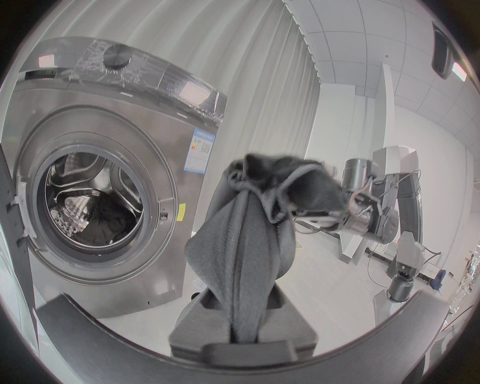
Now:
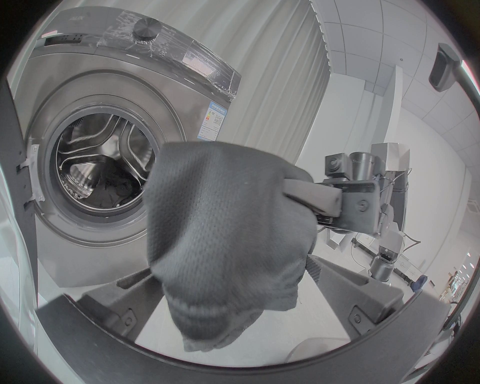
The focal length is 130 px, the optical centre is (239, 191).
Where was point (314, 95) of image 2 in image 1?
[308, 108]
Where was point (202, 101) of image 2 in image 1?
[185, 129]
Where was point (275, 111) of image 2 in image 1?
[271, 130]
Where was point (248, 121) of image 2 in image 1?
[245, 143]
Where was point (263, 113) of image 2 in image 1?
[259, 133]
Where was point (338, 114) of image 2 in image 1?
[334, 124]
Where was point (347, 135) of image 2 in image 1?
[345, 144]
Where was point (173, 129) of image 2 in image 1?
[156, 163]
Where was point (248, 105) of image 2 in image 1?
[242, 127]
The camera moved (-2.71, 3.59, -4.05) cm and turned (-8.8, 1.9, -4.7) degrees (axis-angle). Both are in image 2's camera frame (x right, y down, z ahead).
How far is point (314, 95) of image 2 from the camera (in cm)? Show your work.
Match in image 1: (308, 108)
Lens distortion: too large to triangulate
Depth by eye: about 159.2 cm
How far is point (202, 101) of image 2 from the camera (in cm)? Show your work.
Match in image 1: (185, 129)
Lens distortion: too large to triangulate
Depth by eye: about 28.8 cm
